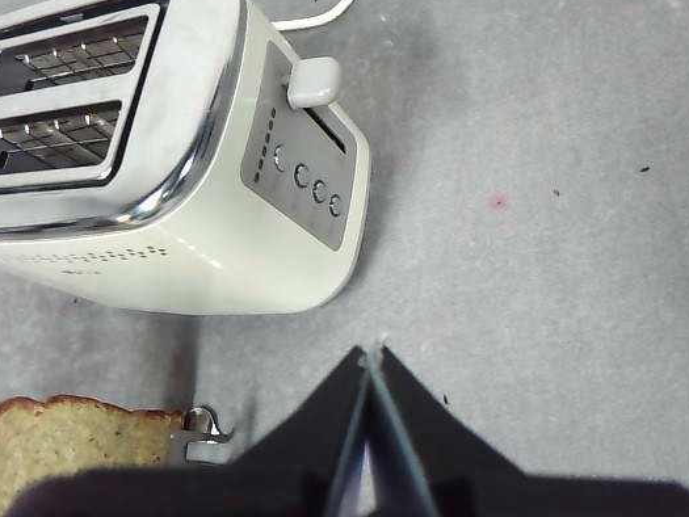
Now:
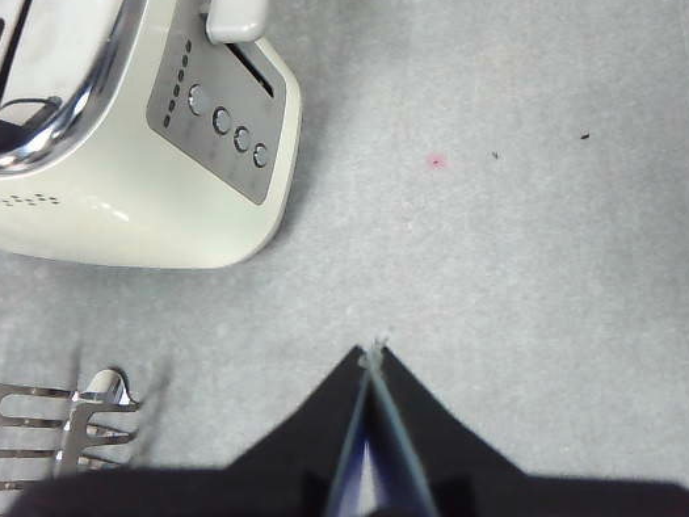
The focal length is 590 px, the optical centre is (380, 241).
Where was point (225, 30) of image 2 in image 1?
[303, 97]
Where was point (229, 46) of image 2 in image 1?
[306, 110]
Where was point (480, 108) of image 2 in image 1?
[539, 149]
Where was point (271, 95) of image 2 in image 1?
[343, 151]
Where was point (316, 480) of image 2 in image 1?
on the gripper
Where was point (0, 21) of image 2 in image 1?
[117, 102]
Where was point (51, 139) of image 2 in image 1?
[162, 198]
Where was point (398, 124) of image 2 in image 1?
[460, 170]
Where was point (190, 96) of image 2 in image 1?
[276, 155]
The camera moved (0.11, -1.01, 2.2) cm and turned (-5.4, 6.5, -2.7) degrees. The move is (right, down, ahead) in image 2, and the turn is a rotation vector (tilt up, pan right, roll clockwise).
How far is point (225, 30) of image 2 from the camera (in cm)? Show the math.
Match in image 1: (303, 97)
Lens distortion: small
With the camera's turn undone = (303, 97) rotated by (5.4, -6.5, 2.7) degrees = (239, 27)
Disparity in x = 239 − 225 = 14 px
Pixels from centre = 239 − 380 = -141 px
Depth = (focal length × move right − pixels from centre × move ahead) ÷ disparity = (590 × 0.11 − (-141) × 2.2) ÷ 14 = (64.9 − (-310.2)) ÷ 14 = 375.1 ÷ 14 = 26.8 cm
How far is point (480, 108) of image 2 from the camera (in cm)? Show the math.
Match in image 1: (539, 149)
Lens distortion: small
With the camera's turn undone = (539, 149) rotated by (5.4, -6.5, 2.7) degrees = (477, 100)
Disparity in y = 100 − 108 = -8 px, too small to triangulate
Estimated depth ≈ 37.2 cm
